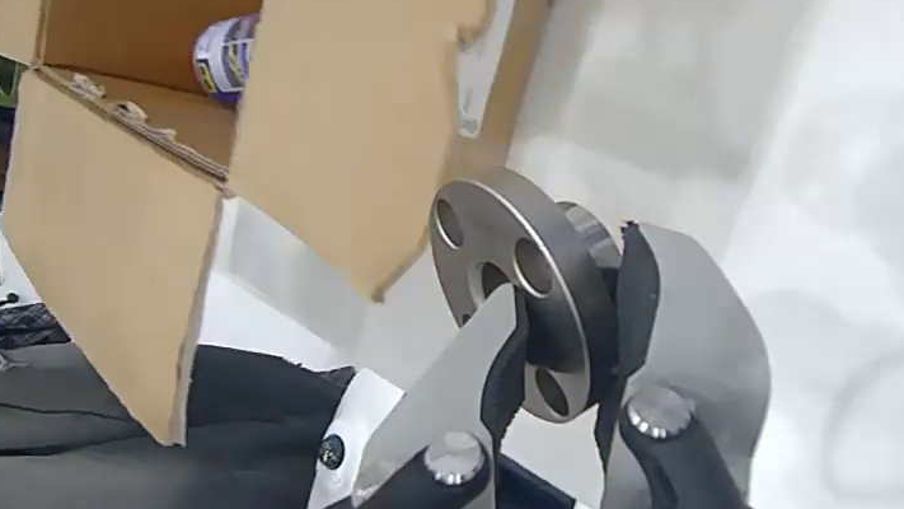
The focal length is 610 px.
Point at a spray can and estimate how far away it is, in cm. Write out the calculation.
Position in the image: (224, 47)
Edges: (215, 96), (228, 20)
Span in pixels = √((228 - 215)² + (96 - 20)²) = 77 px
True span ≈ 5.4 cm
Distance = focal length × true span / span in pixels = 610 × 5.4 / 77 = 42.8 cm
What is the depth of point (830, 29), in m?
0.25
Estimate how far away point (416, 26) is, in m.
0.16
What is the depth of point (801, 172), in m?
0.26
